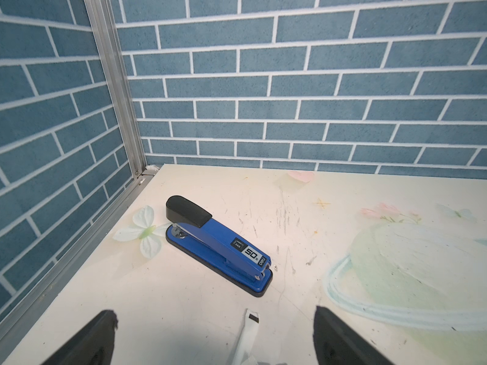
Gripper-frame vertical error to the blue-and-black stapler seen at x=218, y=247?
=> Down: 6.7 cm.
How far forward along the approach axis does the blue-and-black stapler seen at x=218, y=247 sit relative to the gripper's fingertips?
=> Approximately 12.1 cm.
